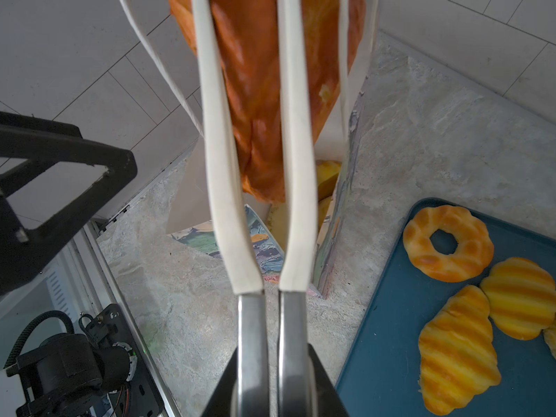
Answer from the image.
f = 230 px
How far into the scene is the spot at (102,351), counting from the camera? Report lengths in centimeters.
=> Maybe 34.2cm.
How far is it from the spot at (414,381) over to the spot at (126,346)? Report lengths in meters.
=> It's about 0.448m.
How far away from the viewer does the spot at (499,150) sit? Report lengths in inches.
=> It's roughly 15.4in from the lens.
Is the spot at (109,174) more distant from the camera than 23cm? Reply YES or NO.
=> NO
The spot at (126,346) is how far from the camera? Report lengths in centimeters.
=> About 37.9cm.
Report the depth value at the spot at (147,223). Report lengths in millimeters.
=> Its depth is about 474mm.
